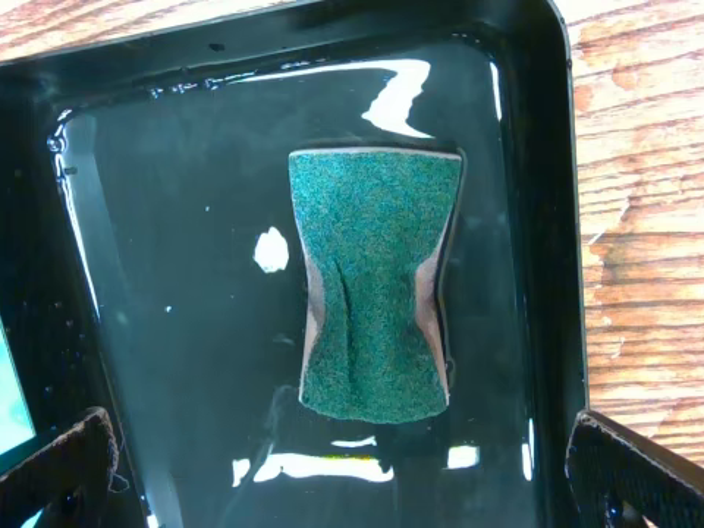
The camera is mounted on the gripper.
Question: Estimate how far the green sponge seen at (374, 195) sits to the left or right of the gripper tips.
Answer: 1.1cm to the right

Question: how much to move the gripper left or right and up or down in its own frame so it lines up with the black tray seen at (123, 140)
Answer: 8.3cm to the left and 3.8cm up

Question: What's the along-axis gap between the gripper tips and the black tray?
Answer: Roughly 11.2cm

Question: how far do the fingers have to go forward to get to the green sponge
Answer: Roughly 7.3cm

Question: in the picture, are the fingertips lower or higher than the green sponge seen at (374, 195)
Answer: Lower

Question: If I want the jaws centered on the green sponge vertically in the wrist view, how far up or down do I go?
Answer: 2.8cm up

